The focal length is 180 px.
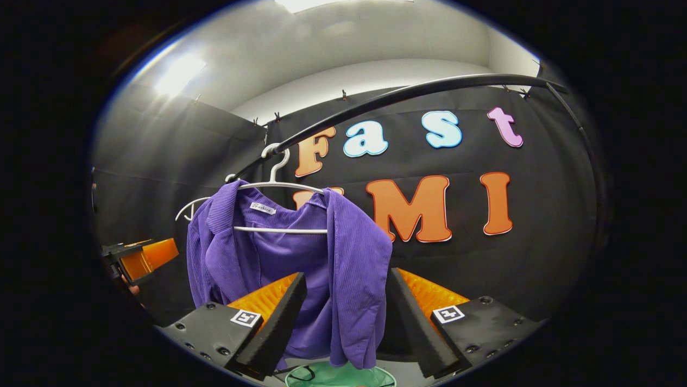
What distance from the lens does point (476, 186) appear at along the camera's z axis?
60.3cm

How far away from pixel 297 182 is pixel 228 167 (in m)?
0.548

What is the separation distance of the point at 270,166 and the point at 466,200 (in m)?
1.264

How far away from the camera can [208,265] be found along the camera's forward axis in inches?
8.39

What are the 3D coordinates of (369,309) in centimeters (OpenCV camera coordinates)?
(4.7, 24.5, 25.5)

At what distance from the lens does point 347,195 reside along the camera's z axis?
2.888ft

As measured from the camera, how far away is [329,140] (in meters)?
1.022

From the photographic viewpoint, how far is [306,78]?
213.1 centimetres

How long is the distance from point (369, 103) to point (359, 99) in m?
1.031

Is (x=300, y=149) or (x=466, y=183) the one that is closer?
(x=466, y=183)

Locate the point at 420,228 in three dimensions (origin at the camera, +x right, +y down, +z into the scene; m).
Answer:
(0.333, 0.168, 0.693)

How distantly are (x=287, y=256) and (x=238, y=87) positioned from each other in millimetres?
3025

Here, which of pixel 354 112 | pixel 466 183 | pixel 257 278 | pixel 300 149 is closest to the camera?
pixel 354 112

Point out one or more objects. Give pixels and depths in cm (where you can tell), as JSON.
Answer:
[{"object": "purple shirt", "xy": [300, 259], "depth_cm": 32.9}, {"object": "black rail", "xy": [408, 93], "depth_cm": 15.5}, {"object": "green hamper", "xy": [338, 376]}, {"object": "white hanger", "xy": [275, 183]}]

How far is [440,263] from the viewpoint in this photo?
61.8cm

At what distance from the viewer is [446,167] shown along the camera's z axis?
0.686 meters

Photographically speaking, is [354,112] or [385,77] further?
[385,77]

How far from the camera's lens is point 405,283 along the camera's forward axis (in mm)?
112
